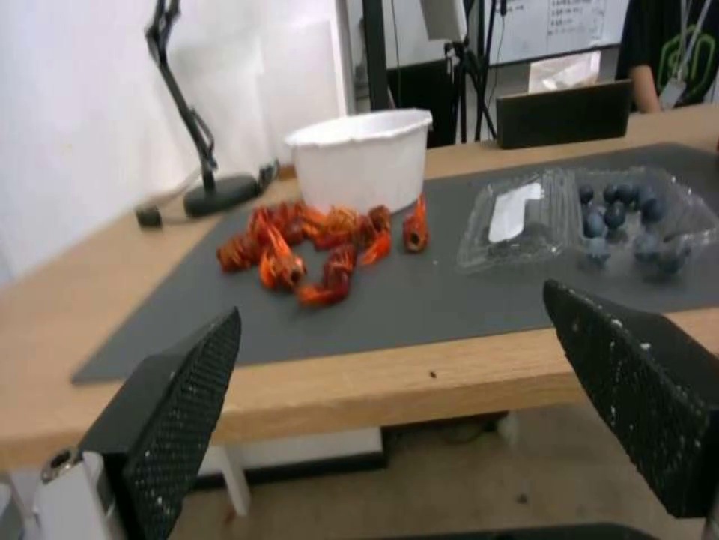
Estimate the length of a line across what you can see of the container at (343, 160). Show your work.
Actual size ≈ 18.6 cm
Edges: (293, 160), (424, 160)
Size in pixels = 424 - 293 = 131 px
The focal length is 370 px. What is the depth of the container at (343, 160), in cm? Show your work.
Depth = focal length * actual size / size in pixels = 370 * 18.6 / 131 = 52.5 cm
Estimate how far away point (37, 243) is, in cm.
93.0
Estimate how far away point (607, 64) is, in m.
2.527
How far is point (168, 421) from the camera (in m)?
0.077
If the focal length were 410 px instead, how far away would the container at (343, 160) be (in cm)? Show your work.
Depth = focal length * actual size / size in pixels = 410 * 18.6 / 131 = 58.2 cm
